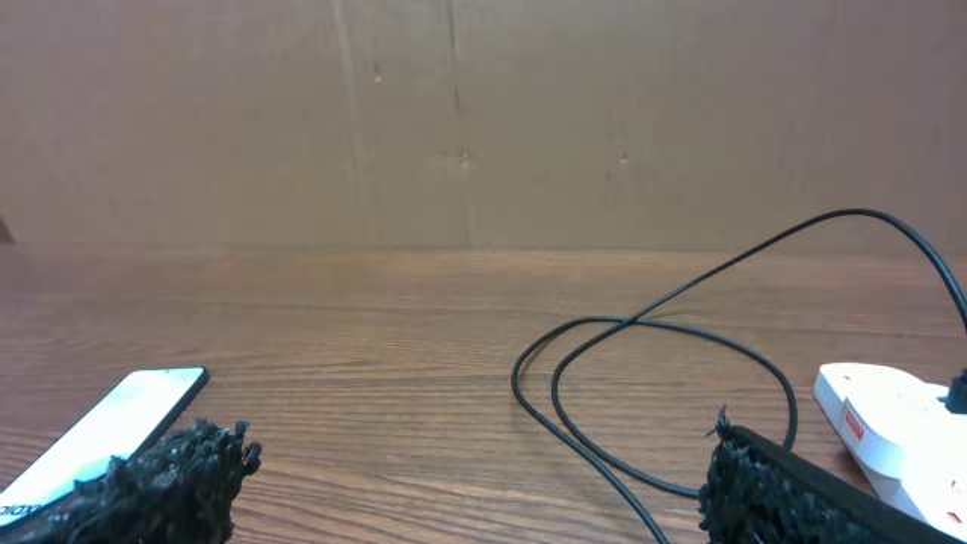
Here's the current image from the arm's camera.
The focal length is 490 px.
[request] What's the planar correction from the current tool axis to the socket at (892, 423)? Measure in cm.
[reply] It's 22.4 cm to the right and 11.5 cm down.
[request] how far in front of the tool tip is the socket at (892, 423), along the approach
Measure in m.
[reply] Approximately 0.136 m.
